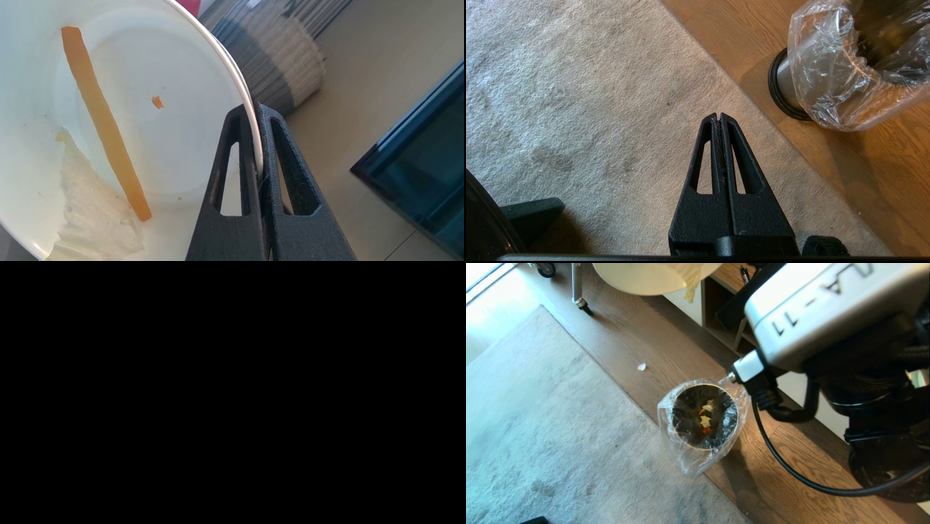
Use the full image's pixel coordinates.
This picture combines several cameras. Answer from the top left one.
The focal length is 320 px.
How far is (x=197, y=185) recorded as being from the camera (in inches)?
6.91

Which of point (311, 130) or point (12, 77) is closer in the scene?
point (12, 77)

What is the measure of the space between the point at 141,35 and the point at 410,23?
1018 mm

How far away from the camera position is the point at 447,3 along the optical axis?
898 millimetres

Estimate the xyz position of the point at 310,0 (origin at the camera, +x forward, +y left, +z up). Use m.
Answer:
(1.042, -0.251, 0.414)

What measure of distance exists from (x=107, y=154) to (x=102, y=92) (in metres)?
0.034

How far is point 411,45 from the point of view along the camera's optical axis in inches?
35.76

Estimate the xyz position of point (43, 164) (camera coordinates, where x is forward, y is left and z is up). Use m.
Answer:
(0.168, 0.098, -0.018)

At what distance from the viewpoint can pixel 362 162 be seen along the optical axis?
709 mm

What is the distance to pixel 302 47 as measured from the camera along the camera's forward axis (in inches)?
37.52

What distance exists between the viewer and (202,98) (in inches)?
5.96

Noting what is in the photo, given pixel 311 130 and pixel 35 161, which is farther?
pixel 311 130

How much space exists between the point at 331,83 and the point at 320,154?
0.256 m

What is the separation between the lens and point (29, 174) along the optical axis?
0.163 meters

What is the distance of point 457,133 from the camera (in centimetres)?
60.3

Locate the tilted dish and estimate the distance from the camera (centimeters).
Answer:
(31,95), 15.9 centimeters

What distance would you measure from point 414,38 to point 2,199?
3.358ft
